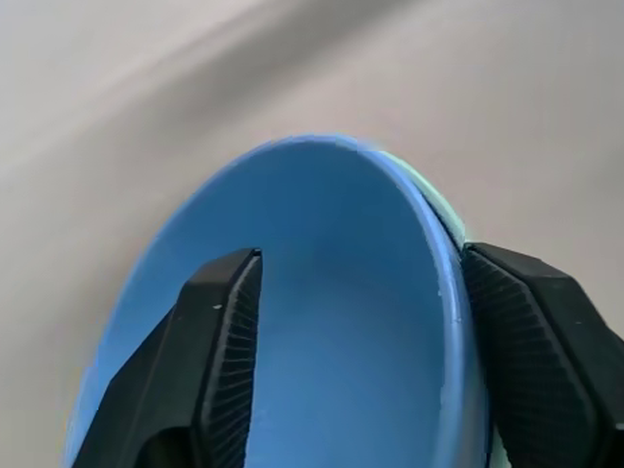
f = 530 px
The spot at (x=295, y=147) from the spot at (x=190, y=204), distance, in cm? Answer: 5.0 centimetres
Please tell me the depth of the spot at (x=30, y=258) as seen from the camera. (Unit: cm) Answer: 31.1 centimetres
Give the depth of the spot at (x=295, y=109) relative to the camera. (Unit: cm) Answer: 28.6 centimetres
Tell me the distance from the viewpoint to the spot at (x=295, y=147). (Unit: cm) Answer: 14.8 centimetres
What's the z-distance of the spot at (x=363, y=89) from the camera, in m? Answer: 0.274 metres
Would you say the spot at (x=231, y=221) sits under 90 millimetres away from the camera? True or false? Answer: False
